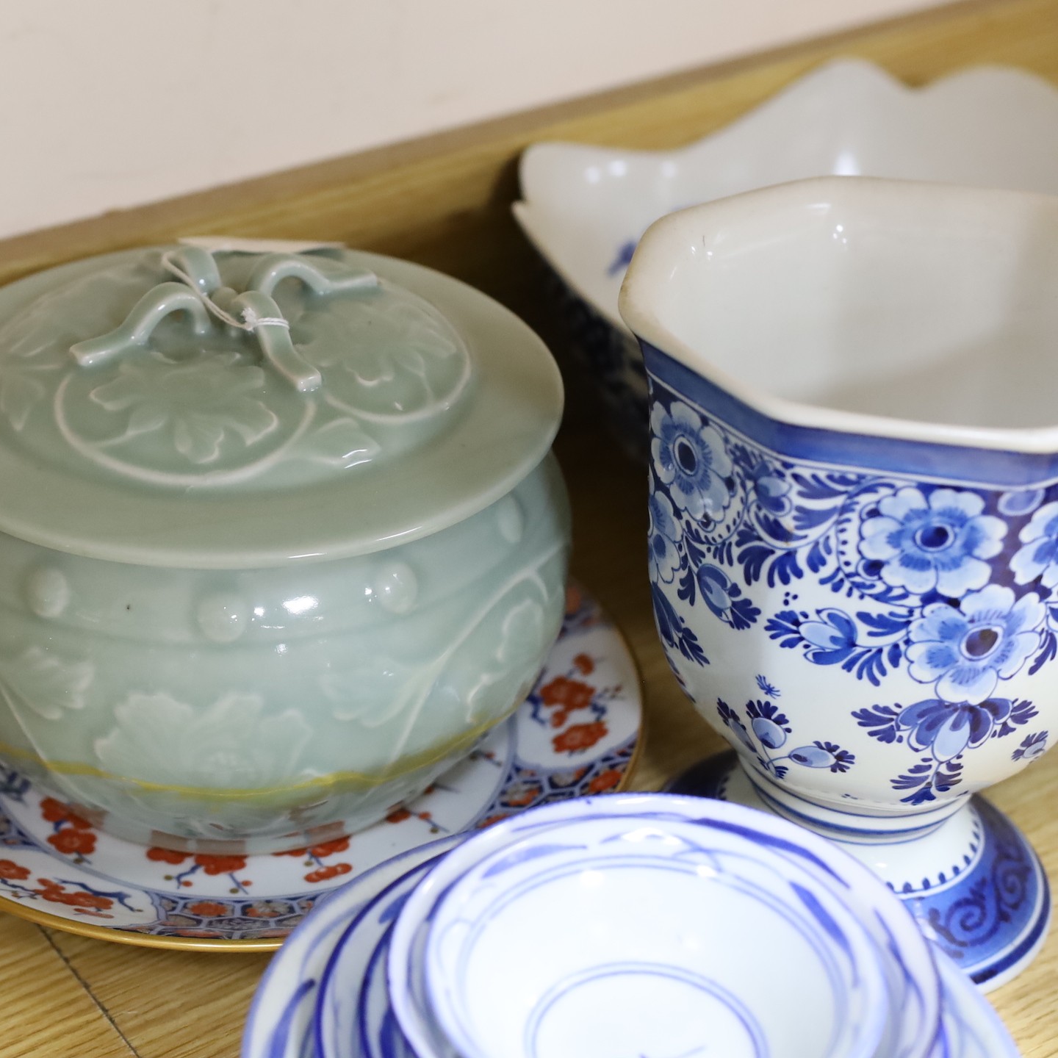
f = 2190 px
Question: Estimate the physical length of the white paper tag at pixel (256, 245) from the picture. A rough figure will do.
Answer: Around 5 centimeters

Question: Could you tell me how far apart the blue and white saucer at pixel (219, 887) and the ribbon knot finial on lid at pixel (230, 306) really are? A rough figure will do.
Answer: Around 18 centimeters

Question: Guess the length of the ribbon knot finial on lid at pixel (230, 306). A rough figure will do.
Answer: Around 10 centimeters

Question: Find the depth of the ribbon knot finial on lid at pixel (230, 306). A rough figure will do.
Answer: Around 67 centimeters

